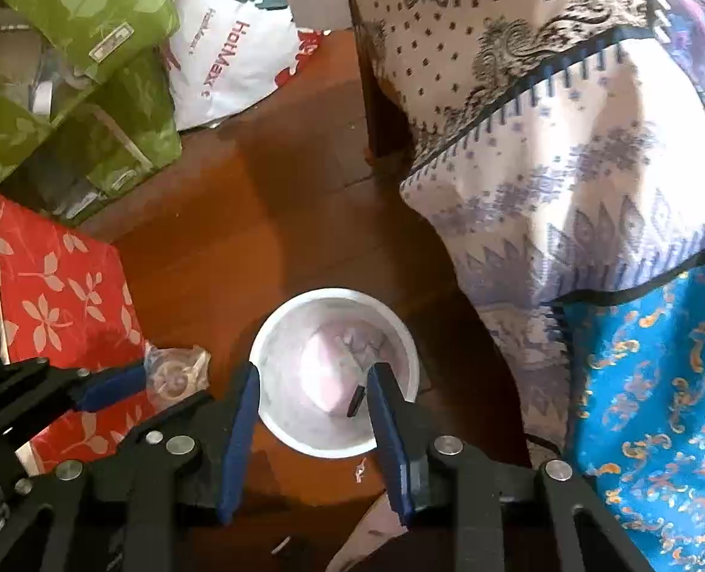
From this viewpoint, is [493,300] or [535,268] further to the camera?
[493,300]

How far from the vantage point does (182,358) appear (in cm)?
18.5

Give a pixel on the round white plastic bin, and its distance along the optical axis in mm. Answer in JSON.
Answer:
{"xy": [402, 343], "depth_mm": 389}

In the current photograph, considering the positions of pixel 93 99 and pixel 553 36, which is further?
pixel 93 99

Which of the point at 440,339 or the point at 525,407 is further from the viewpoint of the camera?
the point at 440,339

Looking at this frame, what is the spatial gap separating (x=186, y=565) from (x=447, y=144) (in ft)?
0.75

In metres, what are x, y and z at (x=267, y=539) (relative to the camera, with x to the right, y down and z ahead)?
(-0.132, 0.439, 0.527)

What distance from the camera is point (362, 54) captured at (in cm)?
38.8

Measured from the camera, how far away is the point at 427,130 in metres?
0.24

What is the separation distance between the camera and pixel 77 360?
1.339 feet

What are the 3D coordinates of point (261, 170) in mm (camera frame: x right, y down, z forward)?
(-167, -216, 658)

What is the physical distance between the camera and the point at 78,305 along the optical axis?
0.46 m

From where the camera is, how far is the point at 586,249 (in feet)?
0.54

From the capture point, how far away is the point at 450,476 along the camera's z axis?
7.2 cm

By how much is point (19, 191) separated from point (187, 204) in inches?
14.38

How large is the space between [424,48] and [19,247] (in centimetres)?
53.8

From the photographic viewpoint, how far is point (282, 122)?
67.5cm

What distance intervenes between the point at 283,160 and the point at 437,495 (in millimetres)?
667
